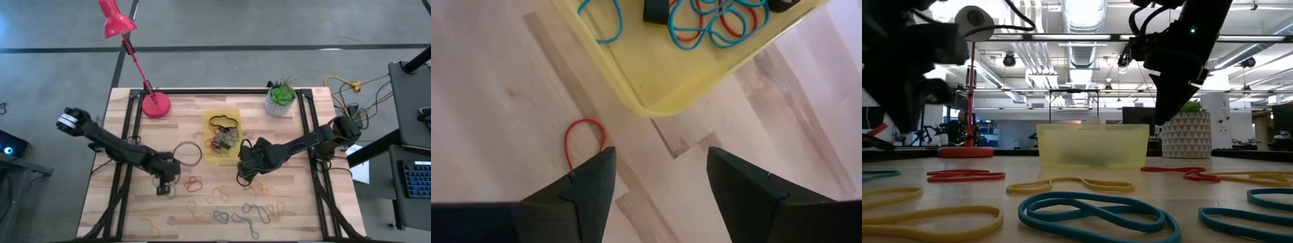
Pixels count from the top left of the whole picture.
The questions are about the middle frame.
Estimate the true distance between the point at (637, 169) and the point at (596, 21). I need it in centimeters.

around 12.2 centimeters

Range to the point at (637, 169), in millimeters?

around 174 millimeters

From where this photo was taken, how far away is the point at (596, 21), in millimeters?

around 174 millimeters

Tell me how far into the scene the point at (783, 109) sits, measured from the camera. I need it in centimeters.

around 20.7 centimeters

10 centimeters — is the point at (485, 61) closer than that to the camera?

nope

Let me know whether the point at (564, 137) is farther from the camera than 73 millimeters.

yep

